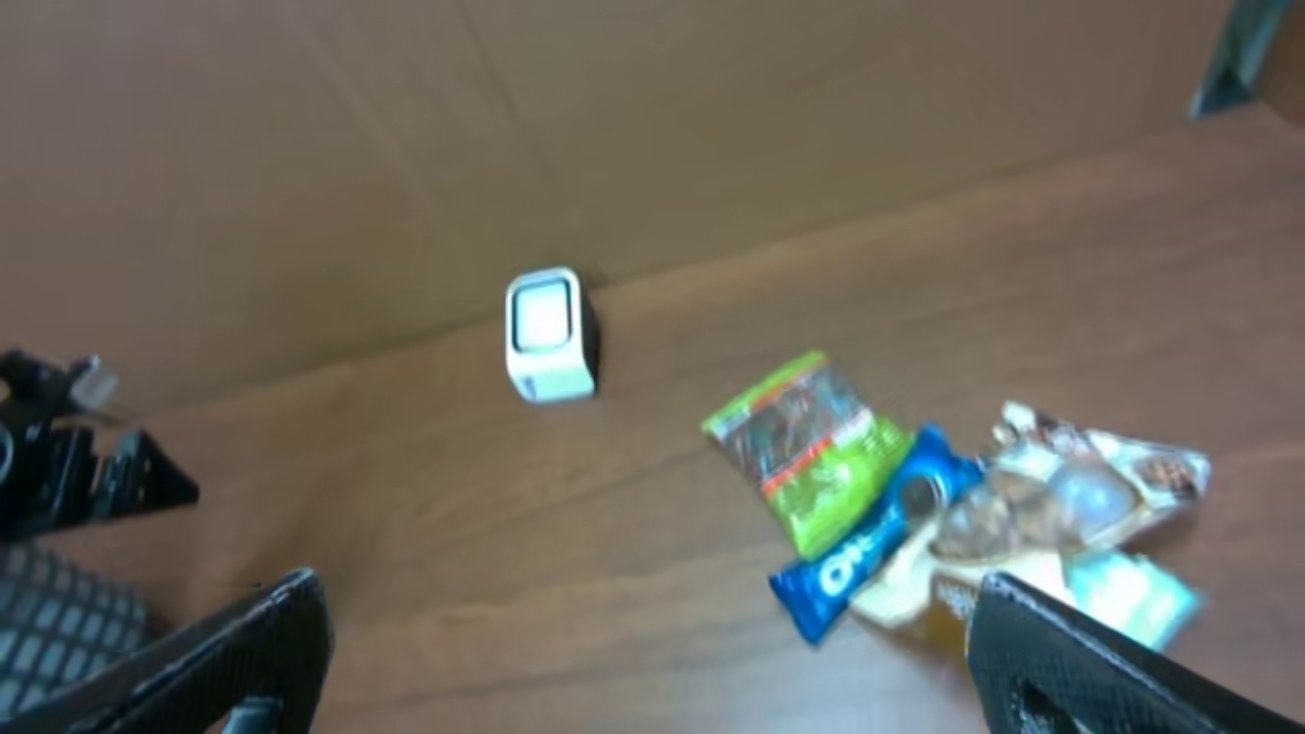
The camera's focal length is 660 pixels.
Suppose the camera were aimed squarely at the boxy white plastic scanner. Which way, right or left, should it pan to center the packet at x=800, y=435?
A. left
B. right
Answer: B
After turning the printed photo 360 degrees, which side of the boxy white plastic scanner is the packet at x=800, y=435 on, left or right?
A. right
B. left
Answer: A
